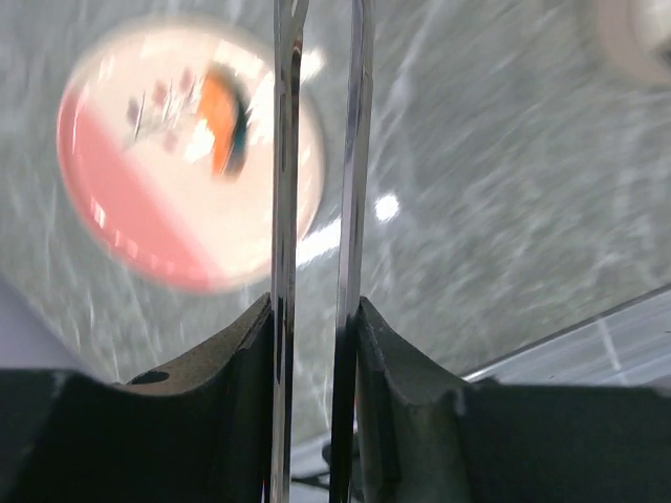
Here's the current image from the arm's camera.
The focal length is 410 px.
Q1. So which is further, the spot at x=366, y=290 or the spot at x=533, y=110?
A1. The spot at x=366, y=290.

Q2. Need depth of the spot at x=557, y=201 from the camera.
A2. Roughly 33.7 cm.

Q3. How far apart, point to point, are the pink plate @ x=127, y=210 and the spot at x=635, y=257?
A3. Roughly 43.7 cm.

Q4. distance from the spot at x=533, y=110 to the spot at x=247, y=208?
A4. Roughly 23.6 cm.

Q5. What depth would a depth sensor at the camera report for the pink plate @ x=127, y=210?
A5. Roughly 34.1 cm.

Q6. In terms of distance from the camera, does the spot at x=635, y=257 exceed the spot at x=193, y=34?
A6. Yes.

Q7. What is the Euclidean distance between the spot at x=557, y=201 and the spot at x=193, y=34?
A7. Roughly 31.0 cm.

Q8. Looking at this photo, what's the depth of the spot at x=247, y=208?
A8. Roughly 33.9 cm.

